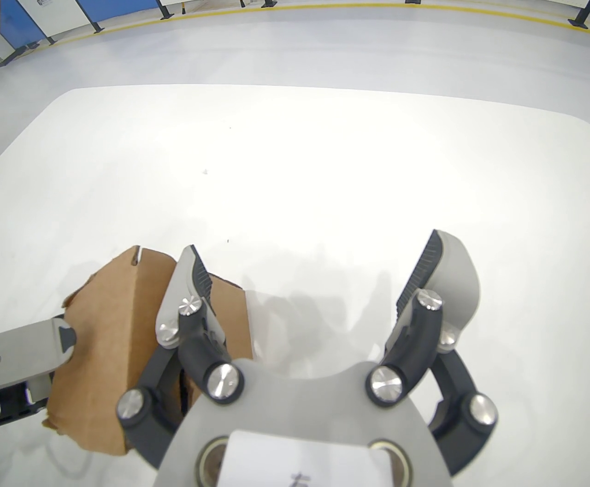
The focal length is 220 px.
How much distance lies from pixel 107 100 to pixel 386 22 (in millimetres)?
2404

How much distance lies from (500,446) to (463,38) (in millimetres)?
2480

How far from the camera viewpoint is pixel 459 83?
1.363 m

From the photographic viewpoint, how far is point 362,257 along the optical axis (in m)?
0.201

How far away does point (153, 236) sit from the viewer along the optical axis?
234 millimetres

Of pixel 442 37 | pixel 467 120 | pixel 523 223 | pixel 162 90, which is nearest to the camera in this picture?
pixel 523 223

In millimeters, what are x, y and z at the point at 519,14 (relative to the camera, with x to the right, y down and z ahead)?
(1858, -1931, 1689)

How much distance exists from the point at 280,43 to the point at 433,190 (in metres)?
2.335

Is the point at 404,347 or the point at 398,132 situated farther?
the point at 398,132

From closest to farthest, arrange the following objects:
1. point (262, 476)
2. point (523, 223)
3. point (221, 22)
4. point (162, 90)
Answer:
point (262, 476)
point (523, 223)
point (162, 90)
point (221, 22)

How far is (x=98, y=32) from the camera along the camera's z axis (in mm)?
2864

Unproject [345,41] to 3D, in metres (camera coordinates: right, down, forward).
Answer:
(0.322, -1.586, 1.744)

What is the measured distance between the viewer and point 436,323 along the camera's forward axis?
69mm

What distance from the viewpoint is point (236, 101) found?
33.4cm

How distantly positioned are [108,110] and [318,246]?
47.8 centimetres

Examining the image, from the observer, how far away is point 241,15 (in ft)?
7.461

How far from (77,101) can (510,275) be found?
76.3 cm

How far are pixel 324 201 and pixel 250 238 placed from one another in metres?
0.085

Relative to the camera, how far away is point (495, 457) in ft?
0.425

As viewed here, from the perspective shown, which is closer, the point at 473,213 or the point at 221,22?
the point at 473,213

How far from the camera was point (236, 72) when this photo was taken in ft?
5.665

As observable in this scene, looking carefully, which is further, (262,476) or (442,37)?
(442,37)

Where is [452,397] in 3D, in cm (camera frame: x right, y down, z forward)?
(4.9, 5.5, 7.1)
